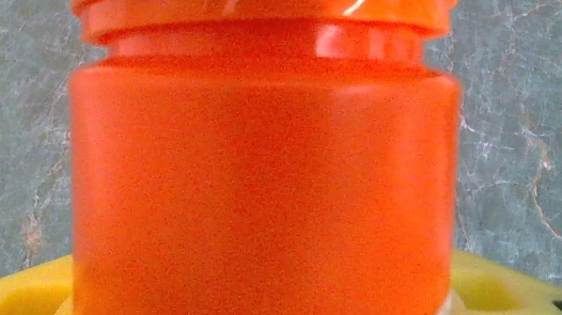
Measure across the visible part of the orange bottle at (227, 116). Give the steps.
Real size ≈ 5.2 cm
Edge pixels: (72, 119), (457, 114)
Apparent size = √((457 - 72)² + (119 - 114)²) = 385 px
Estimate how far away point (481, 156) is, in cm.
30.9
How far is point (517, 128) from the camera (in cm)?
32.2
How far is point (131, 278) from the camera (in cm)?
5.1
